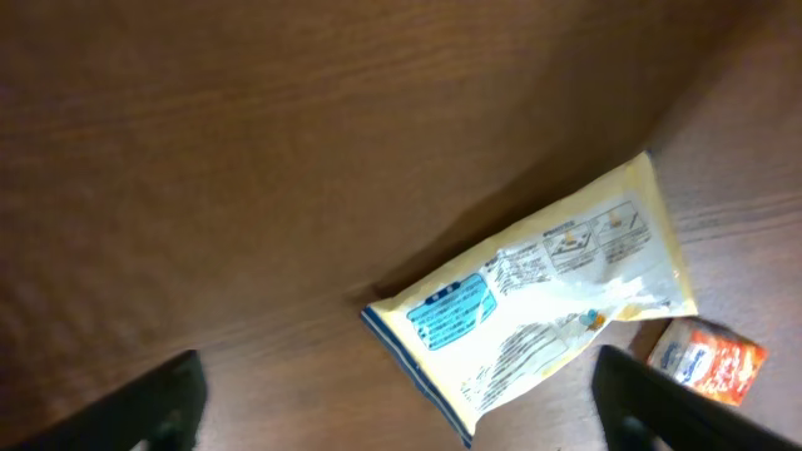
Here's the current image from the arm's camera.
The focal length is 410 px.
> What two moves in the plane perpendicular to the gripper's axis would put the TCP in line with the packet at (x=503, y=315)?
7.2 centimeters right and 11.0 centimeters down
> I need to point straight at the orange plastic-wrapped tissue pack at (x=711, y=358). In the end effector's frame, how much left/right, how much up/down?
24.3 centimeters right and 16.0 centimeters down
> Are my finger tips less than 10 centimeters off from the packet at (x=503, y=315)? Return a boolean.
false
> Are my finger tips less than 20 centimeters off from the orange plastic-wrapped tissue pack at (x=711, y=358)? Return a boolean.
false
